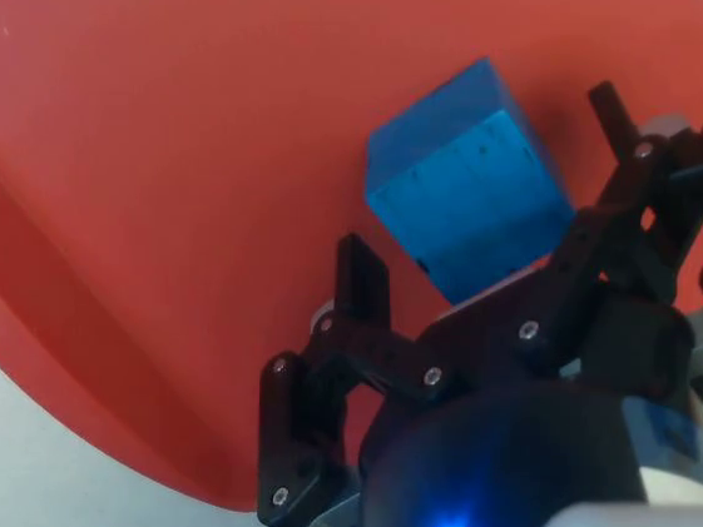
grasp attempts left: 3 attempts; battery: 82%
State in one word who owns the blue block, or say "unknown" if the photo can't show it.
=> Unknown
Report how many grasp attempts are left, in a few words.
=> 3 attempts left
Between the red tray located at x=157, y=153 and the blue cube located at x=466, y=194, how far is it?
=> approximately 0.11 m
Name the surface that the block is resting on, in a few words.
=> A red, tray-like surface
distance camera the red tray located at x=157, y=153
=> approximately 0.27 m
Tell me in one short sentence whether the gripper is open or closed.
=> The gripper is open.
